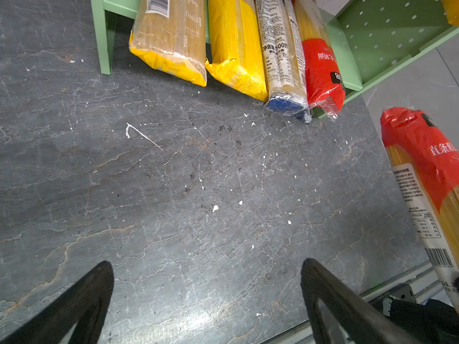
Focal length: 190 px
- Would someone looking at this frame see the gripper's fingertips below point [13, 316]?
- no
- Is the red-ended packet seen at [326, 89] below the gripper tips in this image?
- no
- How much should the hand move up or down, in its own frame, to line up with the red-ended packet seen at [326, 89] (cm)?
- up 5.2 cm
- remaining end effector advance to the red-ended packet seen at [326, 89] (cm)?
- 23.3 cm
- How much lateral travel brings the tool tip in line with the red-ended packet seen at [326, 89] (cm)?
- right 17.6 cm
